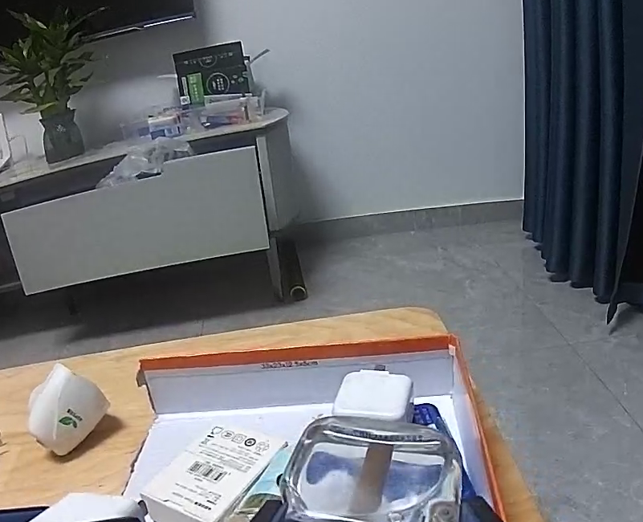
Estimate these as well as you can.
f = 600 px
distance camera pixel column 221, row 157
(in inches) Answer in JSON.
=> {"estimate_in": 49.1}
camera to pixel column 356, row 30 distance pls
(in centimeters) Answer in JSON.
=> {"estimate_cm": 158.2}
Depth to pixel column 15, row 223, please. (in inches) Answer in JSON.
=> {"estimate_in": 48.6}
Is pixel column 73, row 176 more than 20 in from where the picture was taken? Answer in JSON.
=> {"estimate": true}
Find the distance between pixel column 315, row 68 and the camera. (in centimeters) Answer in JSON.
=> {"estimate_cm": 162.5}
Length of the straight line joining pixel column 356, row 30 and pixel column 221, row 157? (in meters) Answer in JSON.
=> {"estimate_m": 0.618}
